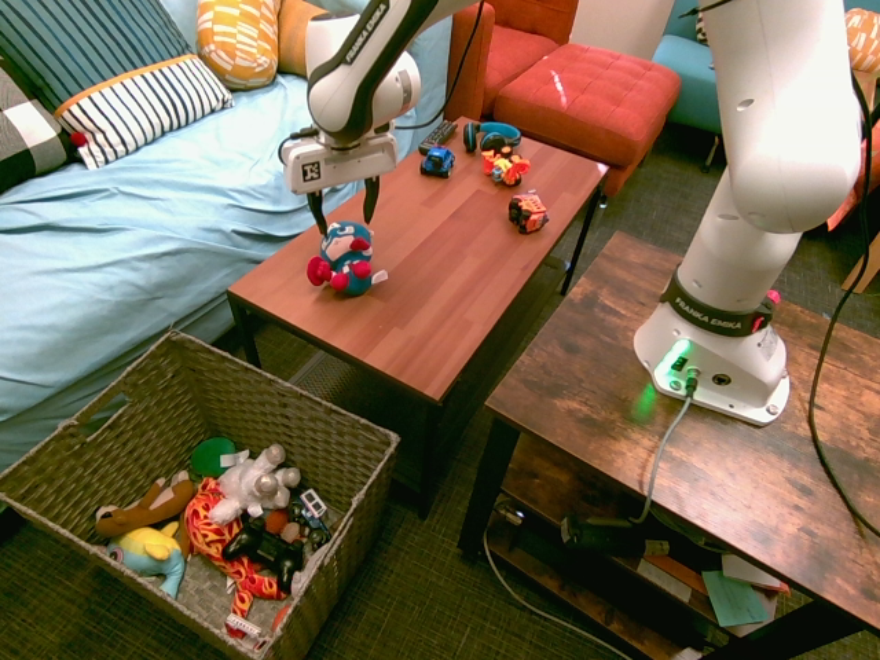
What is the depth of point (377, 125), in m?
0.737
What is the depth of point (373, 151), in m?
0.910
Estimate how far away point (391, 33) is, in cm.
61.5
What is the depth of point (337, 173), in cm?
89.4
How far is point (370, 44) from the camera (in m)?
0.631
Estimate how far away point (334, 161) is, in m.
0.880
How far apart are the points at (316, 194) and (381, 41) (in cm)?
32.8
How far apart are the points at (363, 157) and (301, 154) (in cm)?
11.0
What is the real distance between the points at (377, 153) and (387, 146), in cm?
2.0
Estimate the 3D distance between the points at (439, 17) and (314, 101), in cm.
19.1
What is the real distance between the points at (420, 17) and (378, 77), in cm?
8.6
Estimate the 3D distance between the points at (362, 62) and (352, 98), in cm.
4.4
